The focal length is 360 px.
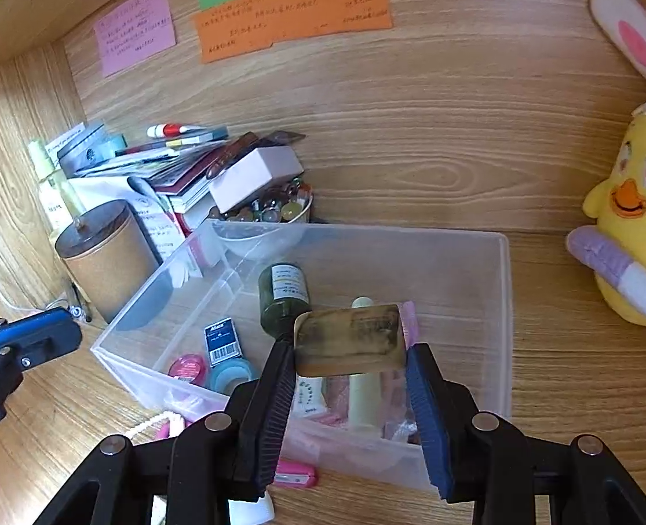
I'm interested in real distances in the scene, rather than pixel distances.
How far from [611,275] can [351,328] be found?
18.2cm

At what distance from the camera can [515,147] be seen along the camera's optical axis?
0.289m

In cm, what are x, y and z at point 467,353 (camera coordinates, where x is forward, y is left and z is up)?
(24.0, -10.5, -6.7)

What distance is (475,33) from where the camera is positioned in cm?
23.9

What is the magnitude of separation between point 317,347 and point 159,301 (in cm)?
19.6

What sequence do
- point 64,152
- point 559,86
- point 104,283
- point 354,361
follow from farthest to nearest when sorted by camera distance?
point 64,152, point 104,283, point 559,86, point 354,361

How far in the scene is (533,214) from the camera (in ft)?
1.050

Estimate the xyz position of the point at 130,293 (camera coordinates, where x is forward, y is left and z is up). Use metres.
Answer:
(0.318, 0.191, -0.030)

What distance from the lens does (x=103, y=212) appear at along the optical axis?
1.015ft

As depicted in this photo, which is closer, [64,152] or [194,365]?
[194,365]

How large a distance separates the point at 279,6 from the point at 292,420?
34.2 cm

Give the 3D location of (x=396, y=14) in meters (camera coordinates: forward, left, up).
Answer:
(0.253, -0.060, 0.217)

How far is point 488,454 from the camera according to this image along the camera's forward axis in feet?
0.206

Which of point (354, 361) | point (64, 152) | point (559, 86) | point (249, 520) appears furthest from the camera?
point (64, 152)

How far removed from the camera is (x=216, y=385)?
0.243 m

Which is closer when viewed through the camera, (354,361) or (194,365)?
(354,361)

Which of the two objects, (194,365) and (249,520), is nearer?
(249,520)

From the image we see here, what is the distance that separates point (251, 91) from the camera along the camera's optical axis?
0.347 meters

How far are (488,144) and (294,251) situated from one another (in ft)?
0.676

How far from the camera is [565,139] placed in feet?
0.860

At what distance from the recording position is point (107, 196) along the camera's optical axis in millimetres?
329

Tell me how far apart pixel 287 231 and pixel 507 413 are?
21.3cm

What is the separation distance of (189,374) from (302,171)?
0.237 metres
